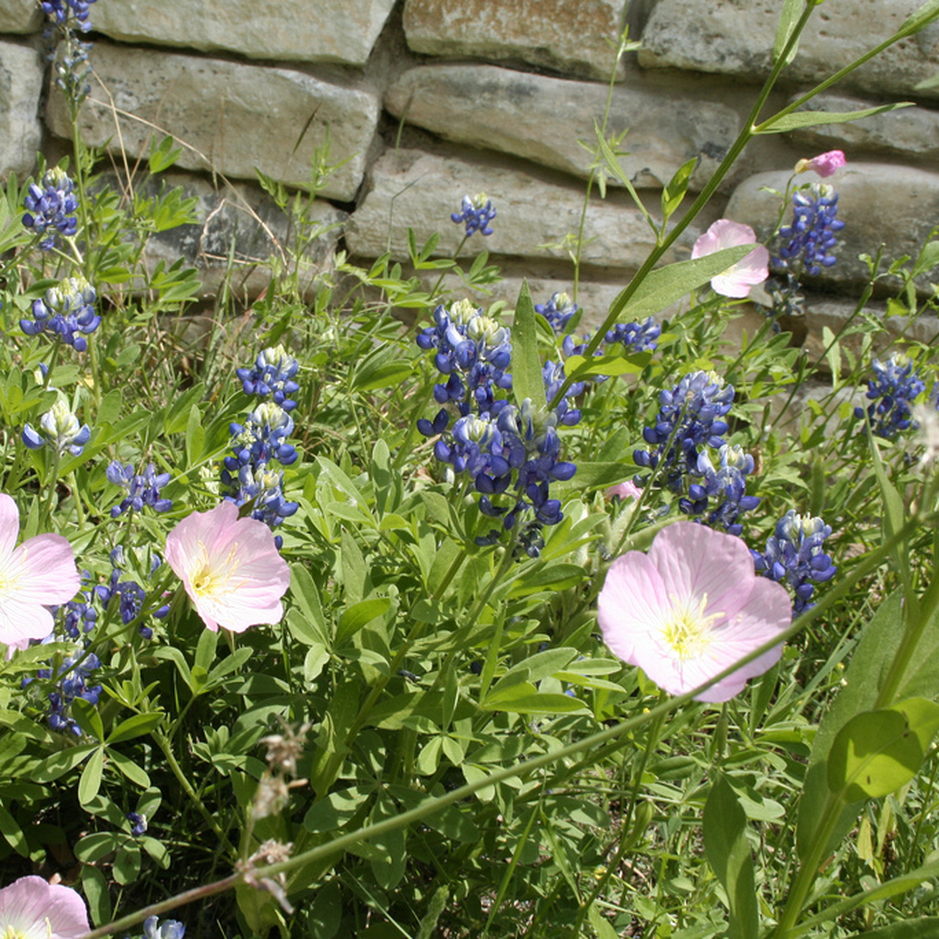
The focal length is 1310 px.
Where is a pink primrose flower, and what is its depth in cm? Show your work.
Pixel: (692, 611)
Edge pixels: (602, 590), (781, 631)
Size in the image = √((781 - 602)² + (631 - 590)²) = 184 px
Real size ≈ 7.0 cm
Distance from the camera = focal length × real size / size in the image = 1310 × 7.0 / 184 = 49.8 cm
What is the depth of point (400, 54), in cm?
106.8
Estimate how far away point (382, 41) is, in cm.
105.7
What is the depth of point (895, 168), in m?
1.045
